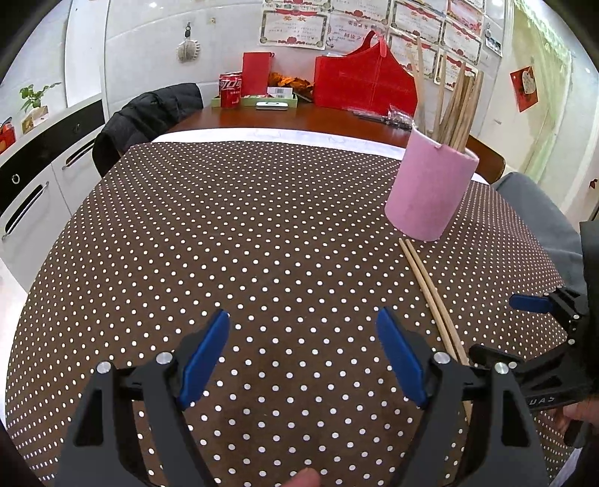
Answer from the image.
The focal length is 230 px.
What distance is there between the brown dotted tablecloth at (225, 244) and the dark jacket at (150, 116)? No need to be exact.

Approximately 549 millimeters

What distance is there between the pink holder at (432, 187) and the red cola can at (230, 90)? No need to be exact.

Approximately 647 millimeters

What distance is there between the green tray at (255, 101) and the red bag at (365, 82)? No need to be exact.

Approximately 406 millimeters

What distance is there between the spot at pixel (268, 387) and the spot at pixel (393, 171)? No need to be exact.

Approximately 364 millimeters

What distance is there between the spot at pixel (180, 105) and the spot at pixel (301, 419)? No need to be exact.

Approximately 812 millimeters

